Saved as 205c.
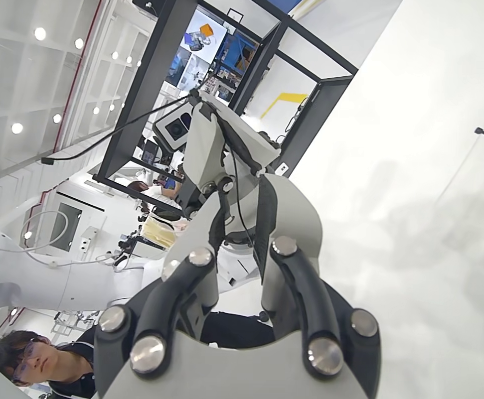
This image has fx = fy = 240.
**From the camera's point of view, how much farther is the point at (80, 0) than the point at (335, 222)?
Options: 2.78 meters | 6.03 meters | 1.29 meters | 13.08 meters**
2.78 meters

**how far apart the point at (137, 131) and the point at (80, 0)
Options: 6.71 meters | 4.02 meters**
4.02 meters

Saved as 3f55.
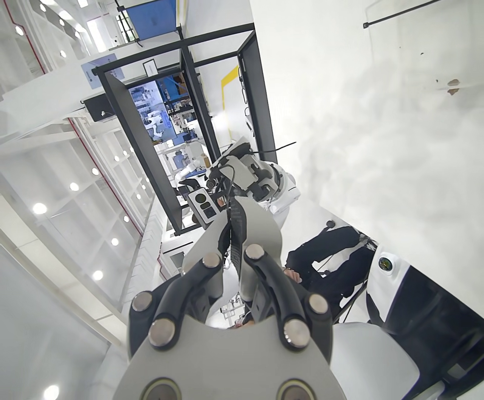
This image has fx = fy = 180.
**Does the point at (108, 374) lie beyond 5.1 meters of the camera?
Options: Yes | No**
No

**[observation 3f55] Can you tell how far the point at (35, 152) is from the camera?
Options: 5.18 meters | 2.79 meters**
2.79 meters

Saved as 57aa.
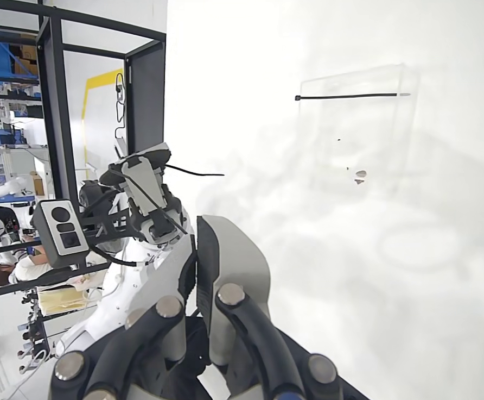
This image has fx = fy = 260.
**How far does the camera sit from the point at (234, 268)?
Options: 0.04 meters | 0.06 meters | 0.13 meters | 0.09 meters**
0.09 meters

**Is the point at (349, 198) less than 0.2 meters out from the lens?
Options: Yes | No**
No

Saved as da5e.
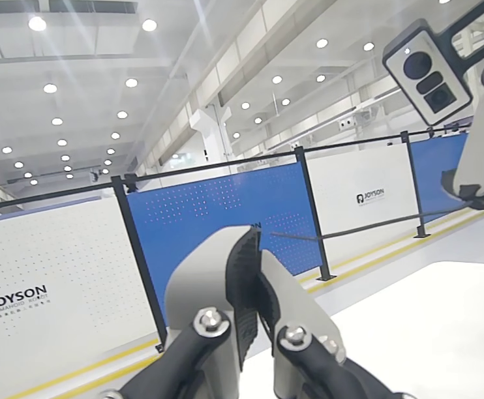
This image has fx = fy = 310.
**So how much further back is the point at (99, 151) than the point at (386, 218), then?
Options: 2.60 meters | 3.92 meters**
3.92 meters

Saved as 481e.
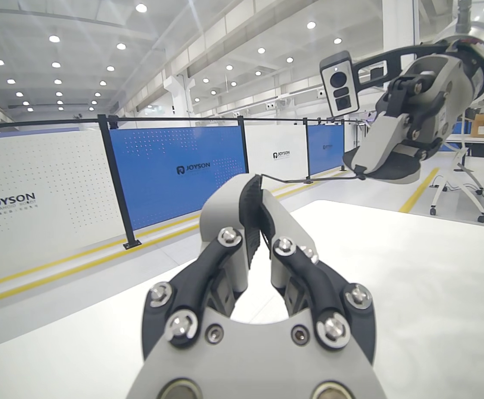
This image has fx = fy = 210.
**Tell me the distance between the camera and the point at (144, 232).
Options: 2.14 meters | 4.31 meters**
2.14 meters

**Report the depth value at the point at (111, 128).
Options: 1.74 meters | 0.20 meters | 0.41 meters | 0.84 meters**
1.74 meters

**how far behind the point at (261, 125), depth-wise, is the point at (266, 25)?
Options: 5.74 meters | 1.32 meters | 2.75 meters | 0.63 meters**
1.32 meters

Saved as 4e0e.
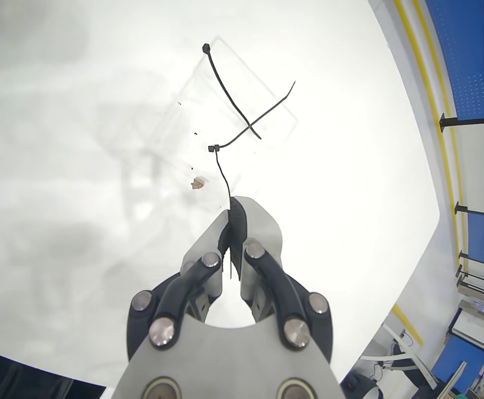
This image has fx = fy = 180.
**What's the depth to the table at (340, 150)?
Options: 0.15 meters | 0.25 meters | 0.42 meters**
0.25 meters

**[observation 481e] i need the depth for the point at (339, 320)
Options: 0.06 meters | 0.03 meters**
0.06 meters

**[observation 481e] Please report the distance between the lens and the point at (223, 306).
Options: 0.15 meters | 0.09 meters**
0.09 meters

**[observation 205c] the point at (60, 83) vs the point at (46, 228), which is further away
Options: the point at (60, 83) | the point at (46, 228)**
the point at (46, 228)

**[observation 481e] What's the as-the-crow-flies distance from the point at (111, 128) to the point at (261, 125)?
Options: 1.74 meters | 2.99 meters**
1.74 meters

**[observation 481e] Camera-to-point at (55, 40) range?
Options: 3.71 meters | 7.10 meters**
3.71 meters

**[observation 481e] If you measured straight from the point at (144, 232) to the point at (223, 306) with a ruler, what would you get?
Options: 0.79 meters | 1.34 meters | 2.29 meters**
2.29 meters

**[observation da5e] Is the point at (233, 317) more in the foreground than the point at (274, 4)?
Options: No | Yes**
Yes

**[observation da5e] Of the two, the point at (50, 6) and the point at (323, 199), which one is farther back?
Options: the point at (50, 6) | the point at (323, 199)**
the point at (50, 6)

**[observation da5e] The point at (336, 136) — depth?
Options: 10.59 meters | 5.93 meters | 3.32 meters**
5.93 meters

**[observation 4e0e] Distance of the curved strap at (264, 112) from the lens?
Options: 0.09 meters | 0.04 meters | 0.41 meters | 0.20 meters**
0.20 meters

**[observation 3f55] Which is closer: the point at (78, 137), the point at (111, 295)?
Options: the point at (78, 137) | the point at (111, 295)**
the point at (111, 295)

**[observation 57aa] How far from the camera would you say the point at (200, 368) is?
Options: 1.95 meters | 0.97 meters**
0.97 meters

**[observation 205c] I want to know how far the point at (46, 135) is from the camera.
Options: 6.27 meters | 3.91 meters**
3.91 meters

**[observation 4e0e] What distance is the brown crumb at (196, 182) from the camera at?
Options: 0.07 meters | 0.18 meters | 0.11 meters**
0.18 meters

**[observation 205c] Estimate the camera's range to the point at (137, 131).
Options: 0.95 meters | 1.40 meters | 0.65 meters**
0.95 meters

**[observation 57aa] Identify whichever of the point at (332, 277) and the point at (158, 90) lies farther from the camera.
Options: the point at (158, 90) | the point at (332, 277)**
the point at (158, 90)

